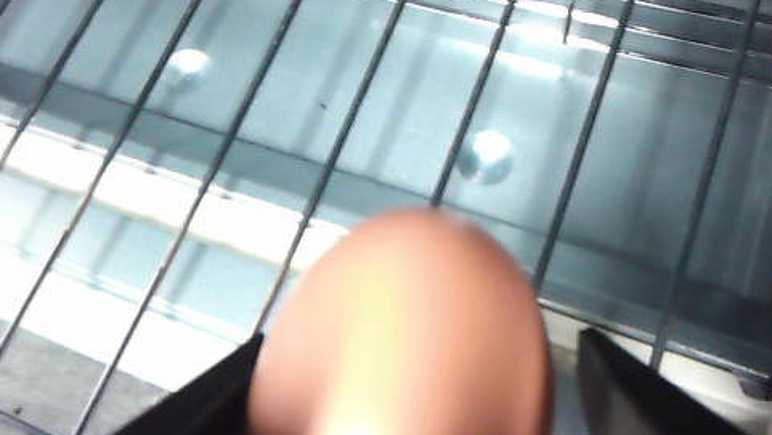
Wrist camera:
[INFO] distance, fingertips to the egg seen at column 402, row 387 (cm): 3.2
